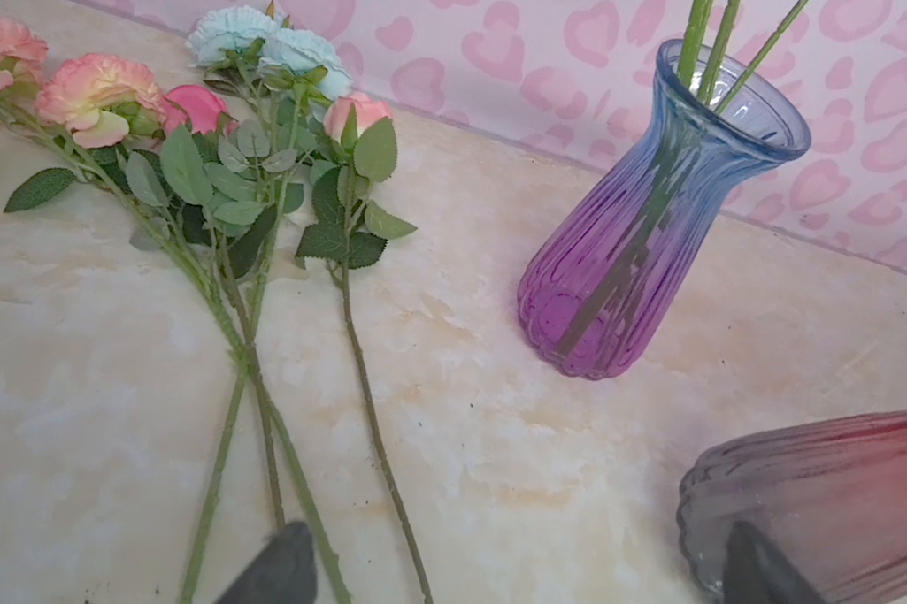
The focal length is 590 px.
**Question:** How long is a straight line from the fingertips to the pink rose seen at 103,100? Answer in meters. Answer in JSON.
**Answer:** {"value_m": 0.419}

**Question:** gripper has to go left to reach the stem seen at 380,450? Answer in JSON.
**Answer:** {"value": true}

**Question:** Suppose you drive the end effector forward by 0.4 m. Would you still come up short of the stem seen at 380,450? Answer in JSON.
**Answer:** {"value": false}

